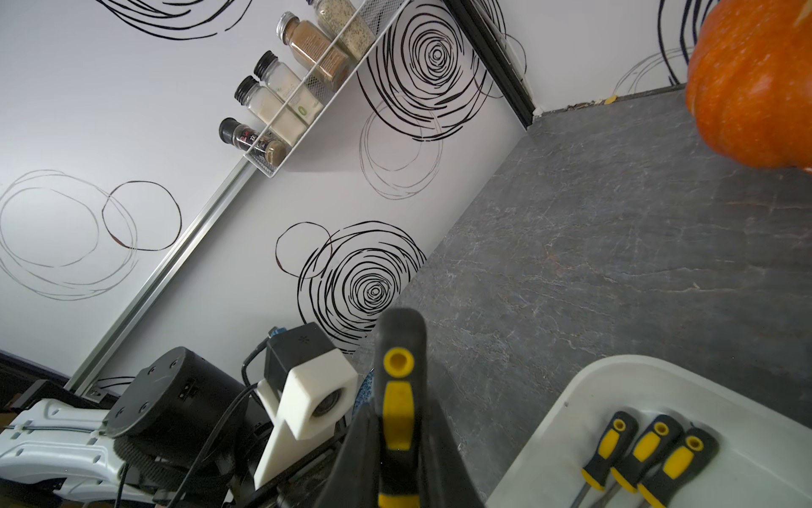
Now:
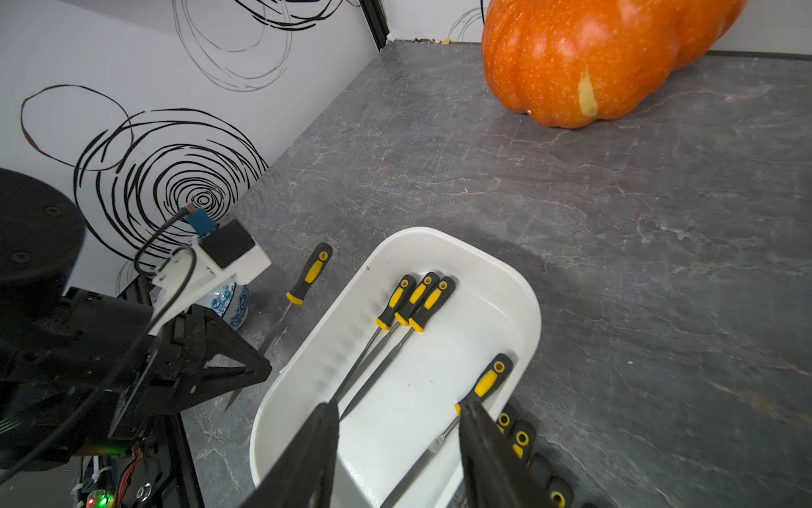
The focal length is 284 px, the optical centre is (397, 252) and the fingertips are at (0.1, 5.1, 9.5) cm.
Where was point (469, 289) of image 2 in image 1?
[748, 457]
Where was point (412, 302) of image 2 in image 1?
[639, 459]
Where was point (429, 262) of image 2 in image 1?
[656, 397]
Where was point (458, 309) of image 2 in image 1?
[732, 488]
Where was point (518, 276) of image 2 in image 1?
out of view
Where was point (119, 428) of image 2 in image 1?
out of view
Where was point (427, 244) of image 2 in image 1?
[655, 378]
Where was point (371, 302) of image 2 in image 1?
[572, 446]
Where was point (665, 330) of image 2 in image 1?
out of view
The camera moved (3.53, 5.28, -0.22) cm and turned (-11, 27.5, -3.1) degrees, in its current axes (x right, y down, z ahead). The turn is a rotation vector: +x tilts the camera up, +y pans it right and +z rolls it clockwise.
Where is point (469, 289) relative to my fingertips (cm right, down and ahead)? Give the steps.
In image 1: (748, 457)
Lens distortion: small, but non-square pixels can throw off triangulation
Depth by eye ≈ 29.1 cm
Right of the camera ≈ 7.4 cm
Down from the camera ≈ 3.5 cm
From the fingertips = (right, down, depth) − fingertips = (7.4, 3.5, 29.1) − (0.1, 5.1, 9.5) = (7.3, -1.6, 19.6) cm
Would the fingertips close on that exact spot? no
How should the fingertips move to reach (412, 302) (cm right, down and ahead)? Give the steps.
In image 1: (639, 459)
Lens distortion: small, but non-square pixels can throw off triangulation
Depth by eye ≈ 29.7 cm
Right of the camera ≈ 1.5 cm
Down from the camera ≈ 4.9 cm
From the fingertips = (right, down, depth) − fingertips = (1.5, 4.9, 29.7) − (0.1, 5.1, 9.5) = (1.4, -0.2, 20.2) cm
Would the fingertips close on that exact spot? no
